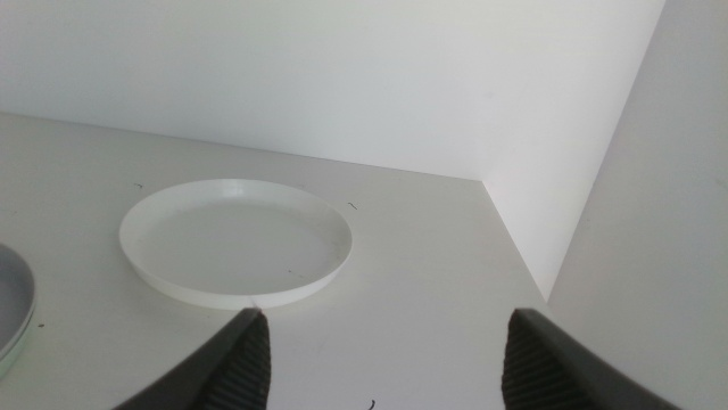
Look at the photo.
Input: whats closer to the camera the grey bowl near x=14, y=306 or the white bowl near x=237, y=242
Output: grey bowl
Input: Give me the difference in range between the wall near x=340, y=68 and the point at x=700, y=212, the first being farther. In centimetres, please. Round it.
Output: 11
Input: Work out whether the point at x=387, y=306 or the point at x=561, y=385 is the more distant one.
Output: point at x=387, y=306
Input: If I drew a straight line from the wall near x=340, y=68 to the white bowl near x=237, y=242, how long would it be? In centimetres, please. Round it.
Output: 25
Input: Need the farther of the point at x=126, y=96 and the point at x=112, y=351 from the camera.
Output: point at x=126, y=96
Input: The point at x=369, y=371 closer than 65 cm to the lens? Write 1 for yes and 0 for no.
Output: 1
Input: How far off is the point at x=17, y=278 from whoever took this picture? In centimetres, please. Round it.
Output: 34
